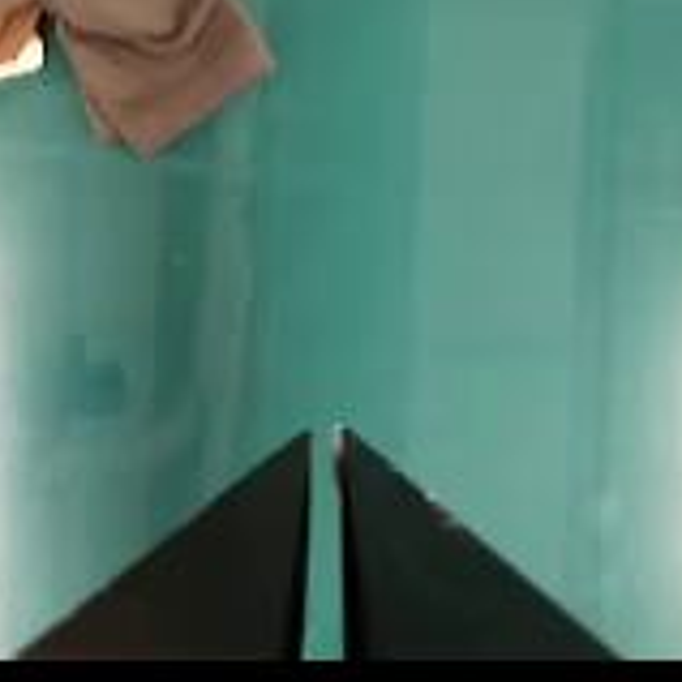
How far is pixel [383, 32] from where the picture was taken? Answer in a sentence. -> Pixel [383, 32] sits about 542 millimeters away.
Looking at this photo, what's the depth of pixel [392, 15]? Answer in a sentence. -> I'd estimate 543 millimeters.
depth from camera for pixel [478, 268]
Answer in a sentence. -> The depth is 555 millimeters.
